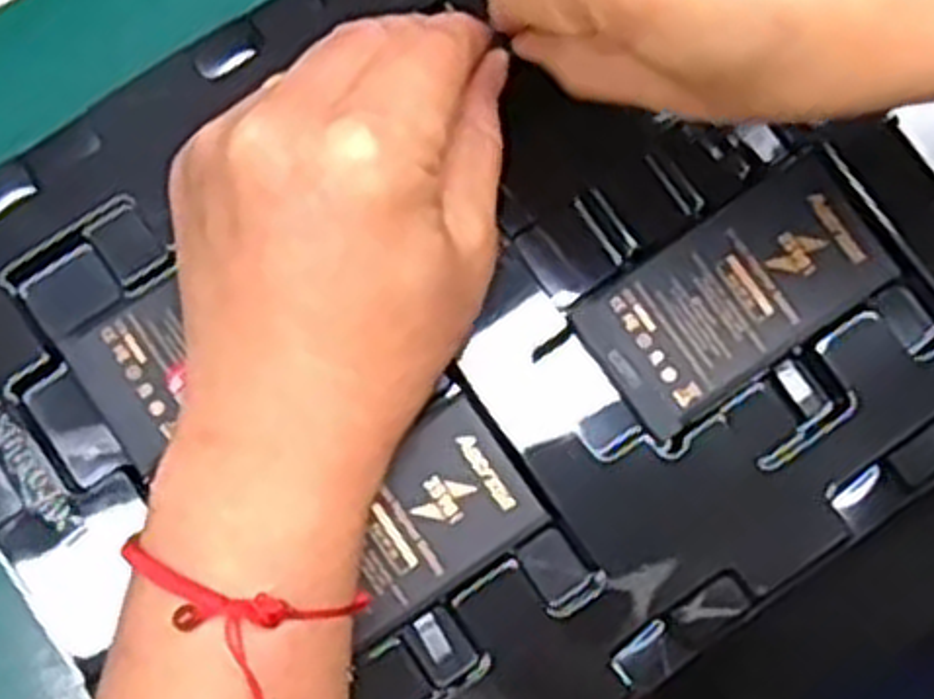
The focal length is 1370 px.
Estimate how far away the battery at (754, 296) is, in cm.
38.8
